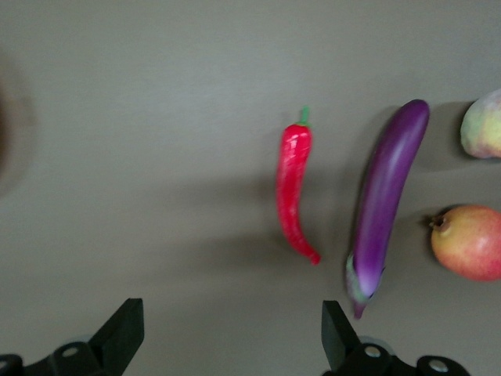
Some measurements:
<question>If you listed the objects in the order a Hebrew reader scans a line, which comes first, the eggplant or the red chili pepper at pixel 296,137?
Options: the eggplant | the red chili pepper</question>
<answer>the eggplant</answer>
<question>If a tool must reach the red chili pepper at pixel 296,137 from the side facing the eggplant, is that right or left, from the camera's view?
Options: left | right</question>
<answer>right</answer>
